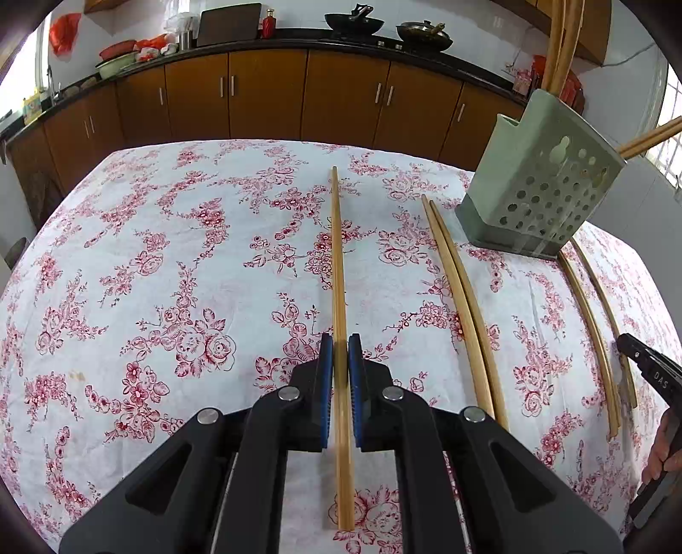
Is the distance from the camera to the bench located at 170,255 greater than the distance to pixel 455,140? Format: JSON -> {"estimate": false}
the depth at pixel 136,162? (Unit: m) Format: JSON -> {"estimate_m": 0.229}
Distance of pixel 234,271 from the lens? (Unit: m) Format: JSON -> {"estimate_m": 0.152}
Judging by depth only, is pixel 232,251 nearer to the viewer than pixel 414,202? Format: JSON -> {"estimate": true}
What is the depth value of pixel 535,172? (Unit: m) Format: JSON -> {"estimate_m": 0.143}
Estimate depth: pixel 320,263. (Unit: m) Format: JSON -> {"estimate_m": 0.166}
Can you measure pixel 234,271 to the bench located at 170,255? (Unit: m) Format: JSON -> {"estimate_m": 0.052}
